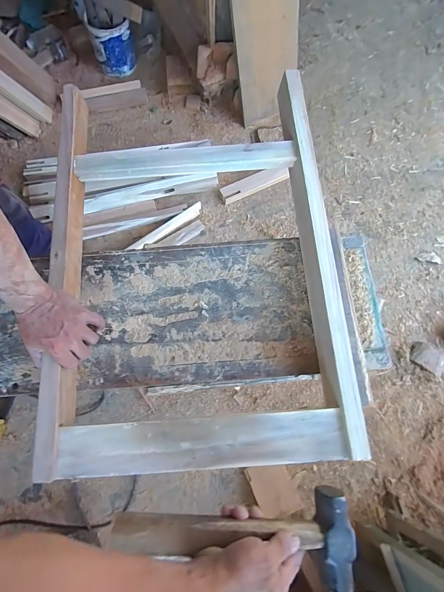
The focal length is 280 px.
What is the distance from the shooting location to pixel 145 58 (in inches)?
50.14

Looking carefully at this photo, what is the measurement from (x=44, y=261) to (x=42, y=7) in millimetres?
1869

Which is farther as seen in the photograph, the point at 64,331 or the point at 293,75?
the point at 293,75

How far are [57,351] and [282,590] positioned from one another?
402mm

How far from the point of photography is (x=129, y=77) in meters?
1.29

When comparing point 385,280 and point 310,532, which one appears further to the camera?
point 385,280

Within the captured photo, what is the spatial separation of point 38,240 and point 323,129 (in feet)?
4.07

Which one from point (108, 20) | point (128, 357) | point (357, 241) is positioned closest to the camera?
point (128, 357)

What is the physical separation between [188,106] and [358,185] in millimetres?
817

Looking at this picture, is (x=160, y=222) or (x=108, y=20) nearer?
(x=160, y=222)

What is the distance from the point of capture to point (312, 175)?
53.7 centimetres

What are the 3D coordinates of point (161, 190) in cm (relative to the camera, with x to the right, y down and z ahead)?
(-24.0, -40.8, 104.0)

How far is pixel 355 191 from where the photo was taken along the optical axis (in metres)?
1.16

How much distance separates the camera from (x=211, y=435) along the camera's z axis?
421 mm

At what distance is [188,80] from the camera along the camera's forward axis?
1180 mm

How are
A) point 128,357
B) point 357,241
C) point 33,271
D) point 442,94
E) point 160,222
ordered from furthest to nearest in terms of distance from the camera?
point 442,94
point 160,222
point 357,241
point 128,357
point 33,271

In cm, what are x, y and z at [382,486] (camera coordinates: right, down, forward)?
(47.4, 57.0, 89.9)

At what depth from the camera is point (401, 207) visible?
114.3cm

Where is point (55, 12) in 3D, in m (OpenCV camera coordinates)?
(-0.895, -1.518, 1.361)

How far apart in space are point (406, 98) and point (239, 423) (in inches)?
62.56

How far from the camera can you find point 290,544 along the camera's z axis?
0.36 meters

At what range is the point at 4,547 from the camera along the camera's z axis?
0.729 ft

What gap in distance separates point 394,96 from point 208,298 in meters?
1.42
